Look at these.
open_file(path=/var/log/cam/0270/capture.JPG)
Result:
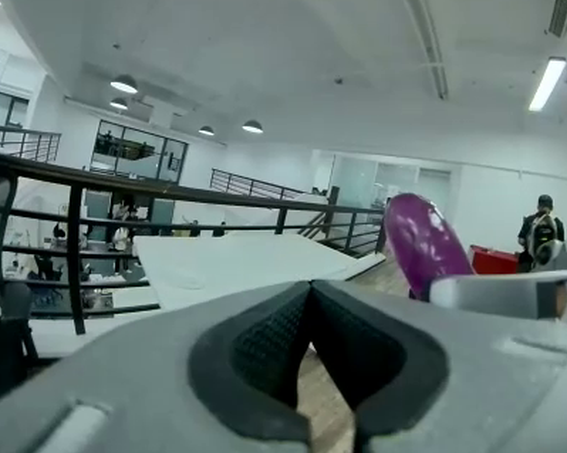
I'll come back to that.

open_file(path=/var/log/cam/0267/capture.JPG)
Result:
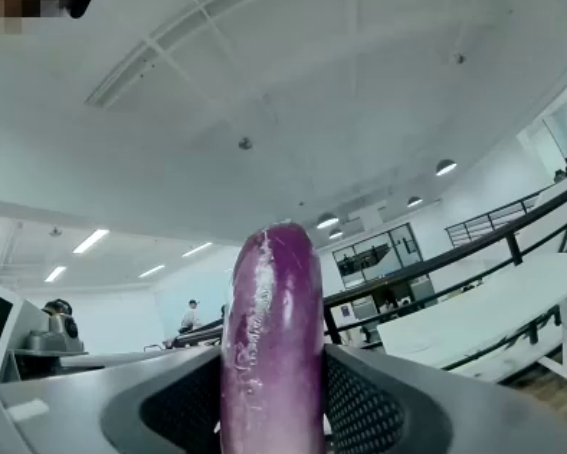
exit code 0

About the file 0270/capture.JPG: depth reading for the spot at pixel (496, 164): 268 cm.
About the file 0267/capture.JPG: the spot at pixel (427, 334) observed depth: 83 cm.
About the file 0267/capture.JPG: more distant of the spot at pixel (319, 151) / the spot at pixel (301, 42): The spot at pixel (319, 151).
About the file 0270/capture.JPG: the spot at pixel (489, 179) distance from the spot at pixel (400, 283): 257 cm.
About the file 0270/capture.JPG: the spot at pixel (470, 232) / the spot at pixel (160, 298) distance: 466 cm.
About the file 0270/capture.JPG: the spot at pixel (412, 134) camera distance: 363 cm.
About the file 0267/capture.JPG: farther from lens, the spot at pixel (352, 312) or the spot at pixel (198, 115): The spot at pixel (352, 312).
